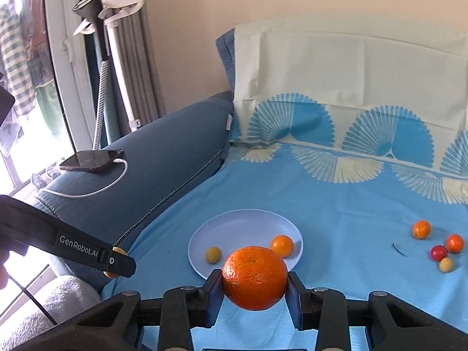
farther of the plate and the large orange: The plate.
required jaw opening for the large orange: 3.0 centimeters.
